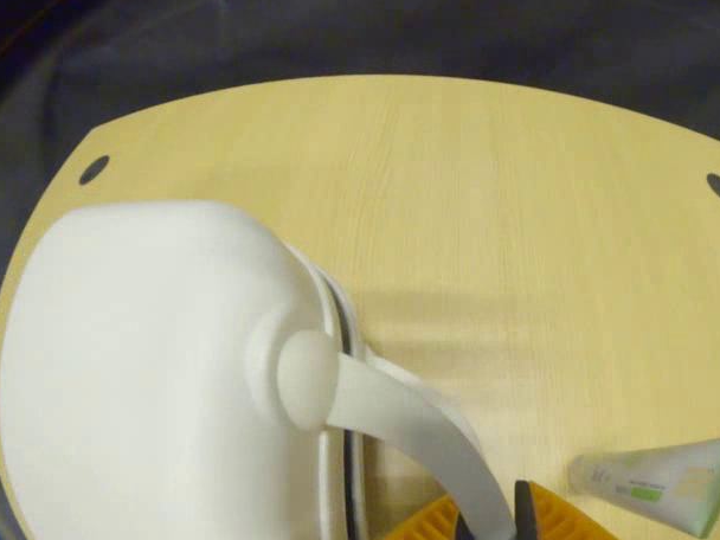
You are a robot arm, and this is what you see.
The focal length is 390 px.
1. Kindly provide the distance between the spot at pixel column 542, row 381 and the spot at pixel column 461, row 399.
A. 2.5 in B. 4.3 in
A
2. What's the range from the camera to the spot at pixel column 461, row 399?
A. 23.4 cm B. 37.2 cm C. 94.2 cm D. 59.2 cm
A
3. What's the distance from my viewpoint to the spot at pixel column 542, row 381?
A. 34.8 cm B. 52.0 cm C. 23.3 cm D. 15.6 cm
C
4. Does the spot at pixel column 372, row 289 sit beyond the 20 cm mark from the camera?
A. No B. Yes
B
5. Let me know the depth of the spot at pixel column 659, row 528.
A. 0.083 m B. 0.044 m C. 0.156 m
C
